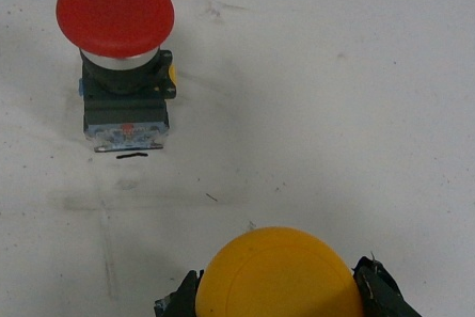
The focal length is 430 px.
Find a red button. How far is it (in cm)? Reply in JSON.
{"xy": [114, 13], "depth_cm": 14.1}
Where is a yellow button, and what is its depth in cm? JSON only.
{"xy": [281, 308], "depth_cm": 8.1}
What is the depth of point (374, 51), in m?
0.25
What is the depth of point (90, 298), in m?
0.17
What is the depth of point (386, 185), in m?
0.22
